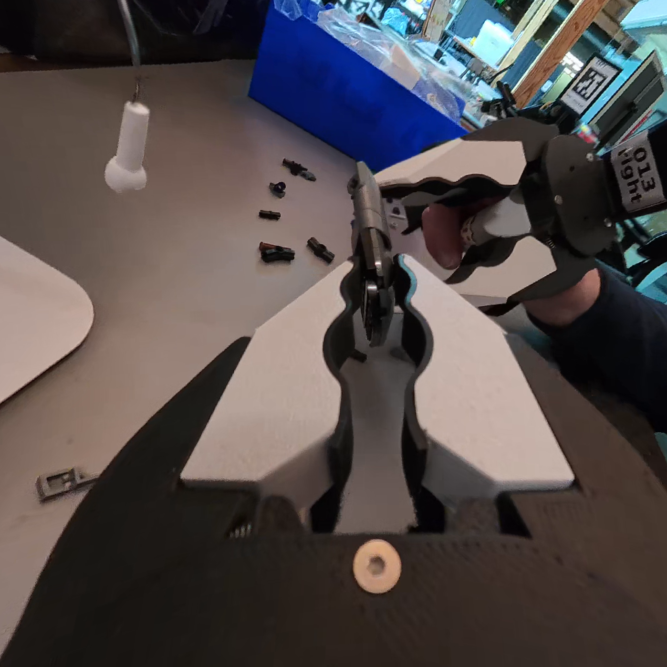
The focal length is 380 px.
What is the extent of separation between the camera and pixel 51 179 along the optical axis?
23.1cm

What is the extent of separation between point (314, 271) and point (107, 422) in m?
0.164

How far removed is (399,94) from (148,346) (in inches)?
14.43

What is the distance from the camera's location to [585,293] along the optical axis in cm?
28.8

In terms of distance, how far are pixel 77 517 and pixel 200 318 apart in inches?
6.31

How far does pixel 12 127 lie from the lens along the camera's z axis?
0.791ft

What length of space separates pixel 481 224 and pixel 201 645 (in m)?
0.237

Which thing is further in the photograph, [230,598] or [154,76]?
[154,76]

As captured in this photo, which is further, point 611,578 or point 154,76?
point 154,76

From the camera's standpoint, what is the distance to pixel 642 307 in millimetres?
309

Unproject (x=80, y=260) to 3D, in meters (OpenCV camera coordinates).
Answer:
(-0.124, -0.039, 0.208)

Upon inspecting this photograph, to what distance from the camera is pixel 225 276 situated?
0.808 ft

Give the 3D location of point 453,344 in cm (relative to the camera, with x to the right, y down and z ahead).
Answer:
(2.9, 0.2, 8.9)

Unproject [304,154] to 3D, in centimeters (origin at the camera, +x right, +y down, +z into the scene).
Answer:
(-2.8, -19.6, 40.4)

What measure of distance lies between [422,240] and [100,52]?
1.077 ft

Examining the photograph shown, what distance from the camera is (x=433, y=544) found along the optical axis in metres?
0.053

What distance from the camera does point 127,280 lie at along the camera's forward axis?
0.699ft

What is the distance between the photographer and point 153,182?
268 mm

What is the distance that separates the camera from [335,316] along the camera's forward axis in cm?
10.2
